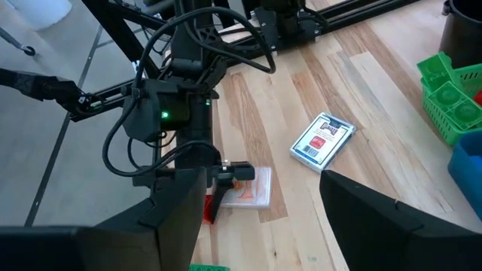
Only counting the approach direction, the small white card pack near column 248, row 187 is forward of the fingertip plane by 26 centimeters.
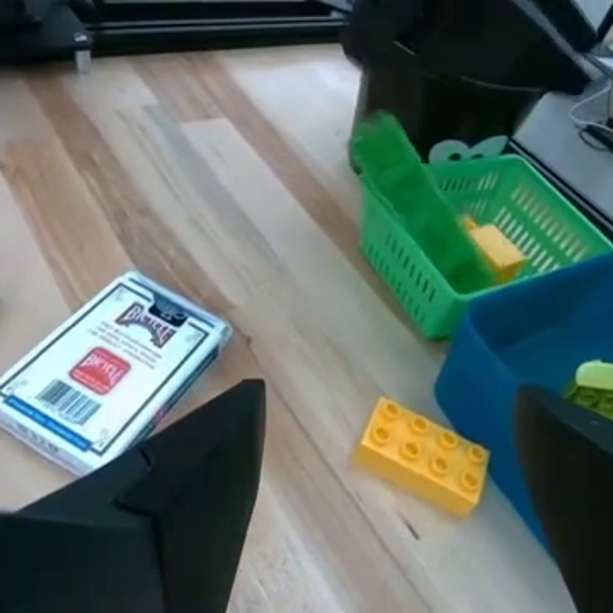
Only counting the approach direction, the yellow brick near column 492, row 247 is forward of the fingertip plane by 27 centimeters.
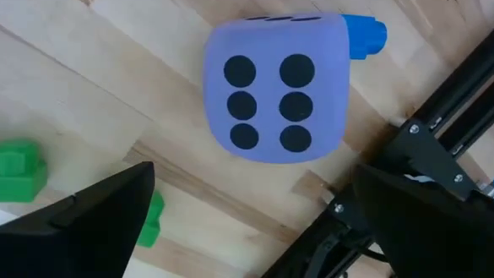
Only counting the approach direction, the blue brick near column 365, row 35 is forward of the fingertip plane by 12 centimeters.
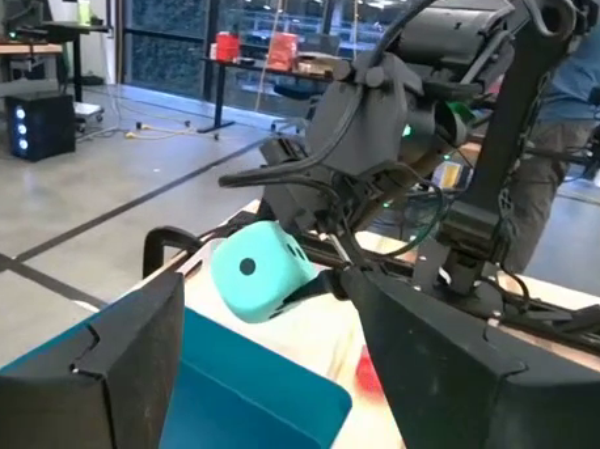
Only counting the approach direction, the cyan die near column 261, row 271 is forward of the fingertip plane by 26 centimeters.
